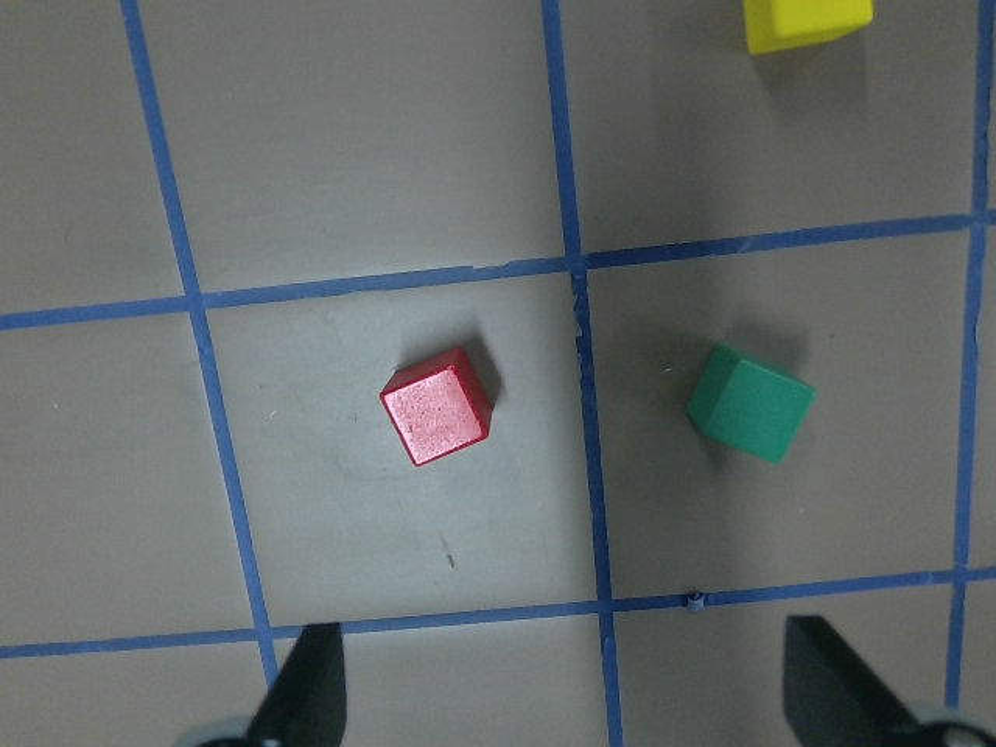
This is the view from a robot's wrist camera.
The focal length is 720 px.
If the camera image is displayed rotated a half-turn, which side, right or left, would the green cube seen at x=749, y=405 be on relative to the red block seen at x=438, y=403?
Left.
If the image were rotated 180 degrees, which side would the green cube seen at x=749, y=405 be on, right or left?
Left.
